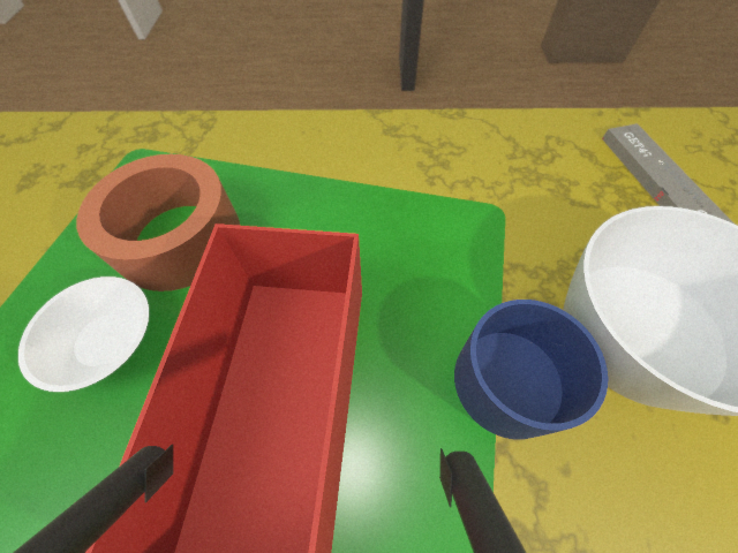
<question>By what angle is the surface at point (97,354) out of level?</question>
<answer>0 degrees</answer>
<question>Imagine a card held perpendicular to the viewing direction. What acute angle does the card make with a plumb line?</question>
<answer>60 degrees</answer>
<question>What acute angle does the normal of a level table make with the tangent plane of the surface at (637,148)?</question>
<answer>90 degrees</answer>
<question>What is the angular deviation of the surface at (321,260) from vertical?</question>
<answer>0 degrees</answer>
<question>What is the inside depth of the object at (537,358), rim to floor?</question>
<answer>5cm</answer>
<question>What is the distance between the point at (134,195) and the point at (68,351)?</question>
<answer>13cm</answer>
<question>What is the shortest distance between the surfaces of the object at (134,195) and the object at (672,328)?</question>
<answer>26cm</answer>
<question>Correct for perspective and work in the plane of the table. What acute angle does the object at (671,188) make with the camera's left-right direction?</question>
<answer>76 degrees</answer>
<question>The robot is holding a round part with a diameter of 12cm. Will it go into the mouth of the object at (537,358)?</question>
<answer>no</answer>
